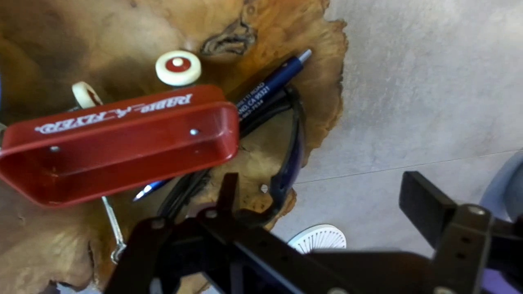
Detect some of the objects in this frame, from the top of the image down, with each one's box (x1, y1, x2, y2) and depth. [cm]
blue pen: [133, 49, 312, 202]; 17.0 cm
white round vent: [288, 224, 346, 254]; 32.7 cm

